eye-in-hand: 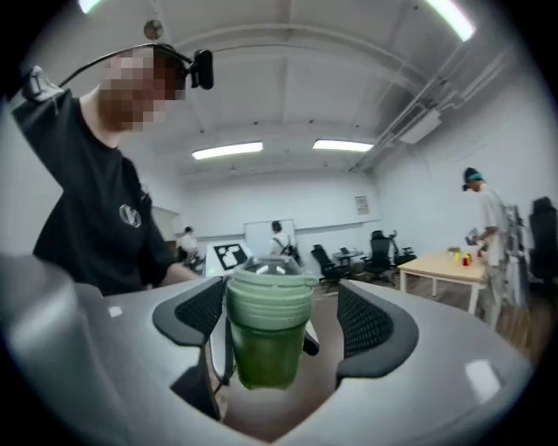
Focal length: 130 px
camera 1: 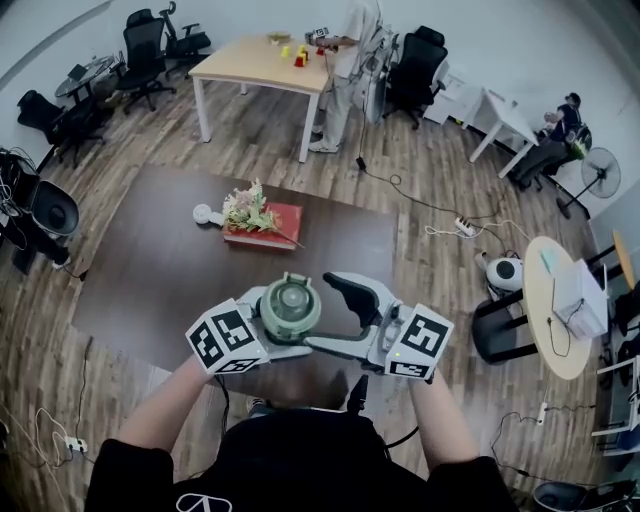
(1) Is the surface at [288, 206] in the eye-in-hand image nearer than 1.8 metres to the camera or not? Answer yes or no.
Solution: No
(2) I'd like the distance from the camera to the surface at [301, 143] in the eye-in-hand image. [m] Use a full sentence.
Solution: The depth of the surface at [301, 143] in the eye-in-hand image is 2.84 metres.
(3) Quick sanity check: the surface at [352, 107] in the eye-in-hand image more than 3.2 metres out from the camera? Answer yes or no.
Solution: No
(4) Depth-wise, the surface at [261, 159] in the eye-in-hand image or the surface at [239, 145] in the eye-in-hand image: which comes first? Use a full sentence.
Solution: When the surface at [261, 159] in the eye-in-hand image and the surface at [239, 145] in the eye-in-hand image are compared by distance to the camera, the closer is the surface at [239, 145] in the eye-in-hand image.
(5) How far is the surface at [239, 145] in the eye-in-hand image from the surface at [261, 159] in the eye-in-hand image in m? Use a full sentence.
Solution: The surface at [239, 145] in the eye-in-hand image and the surface at [261, 159] in the eye-in-hand image sit about 1.36 metres from each other.
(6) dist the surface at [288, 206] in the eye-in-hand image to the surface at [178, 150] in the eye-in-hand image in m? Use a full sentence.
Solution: The surface at [288, 206] in the eye-in-hand image and the surface at [178, 150] in the eye-in-hand image are 3.09 metres apart.
